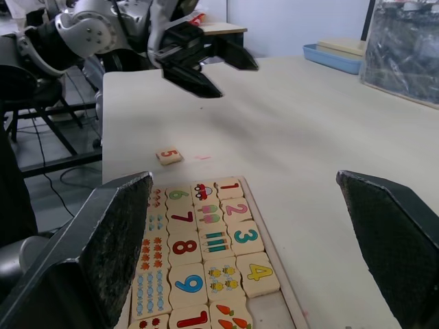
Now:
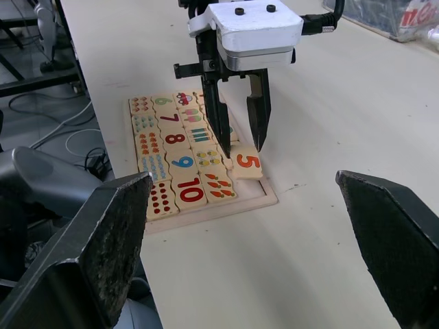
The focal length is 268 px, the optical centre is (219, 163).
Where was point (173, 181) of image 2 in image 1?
[172, 316]
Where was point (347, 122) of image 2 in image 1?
hidden
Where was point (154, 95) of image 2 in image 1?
[170, 187]
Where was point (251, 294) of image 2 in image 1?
out of view
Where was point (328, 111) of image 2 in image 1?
hidden
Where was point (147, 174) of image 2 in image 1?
on the gripper
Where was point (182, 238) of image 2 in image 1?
out of view
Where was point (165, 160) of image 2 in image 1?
[167, 280]
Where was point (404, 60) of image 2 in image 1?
out of view
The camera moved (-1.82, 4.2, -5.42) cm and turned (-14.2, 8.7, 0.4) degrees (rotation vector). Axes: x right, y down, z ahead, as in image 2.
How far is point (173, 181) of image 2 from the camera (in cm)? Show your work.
In image 1: (172, 316)
Lens distortion: small
With the camera's turn undone = (172, 316) rotated by (14.2, -8.7, -0.4) degrees = (136, 242)
Shift in y = 242 - 181 = 61 px
Pixels from centre = 242 - 163 = 79 px
Depth = (focal length * move down - pixels from centre * move ahead) / shift = (268 * 4.2 - 79 * (-5.42)) / 61 = (1125.6 - (-428.18)) / 61 = 1553.78 / 61 = 25.5 cm
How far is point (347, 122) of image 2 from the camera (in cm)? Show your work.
In image 1: hidden, so can't triangulate
Depth by eye: about 33.7 cm
